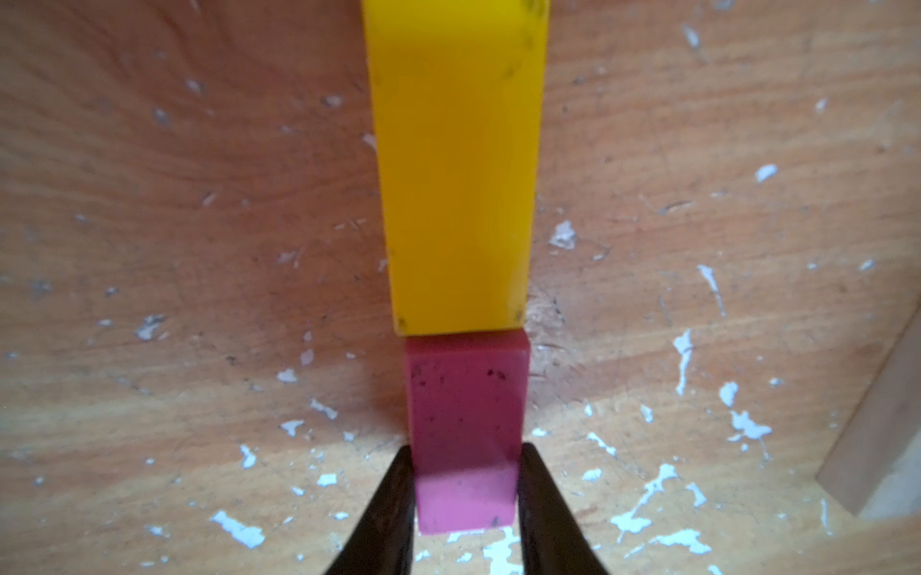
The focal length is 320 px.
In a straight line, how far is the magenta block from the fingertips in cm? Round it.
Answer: Something like 2 cm.
